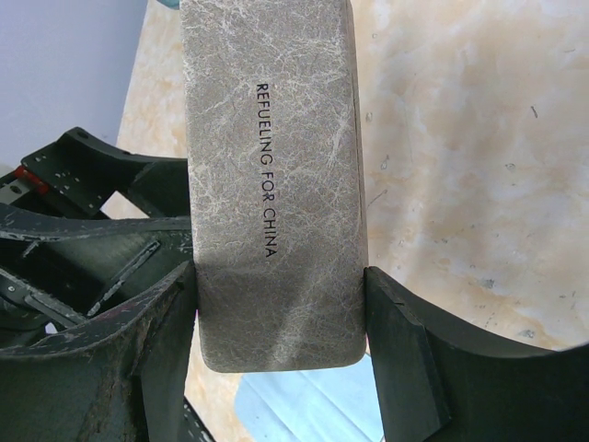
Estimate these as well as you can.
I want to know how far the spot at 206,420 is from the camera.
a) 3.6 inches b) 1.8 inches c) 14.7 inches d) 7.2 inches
c) 14.7 inches
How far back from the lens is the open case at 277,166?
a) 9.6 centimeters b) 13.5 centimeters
b) 13.5 centimeters
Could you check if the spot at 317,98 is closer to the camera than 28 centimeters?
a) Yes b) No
a) Yes
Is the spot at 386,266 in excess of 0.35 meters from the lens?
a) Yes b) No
b) No
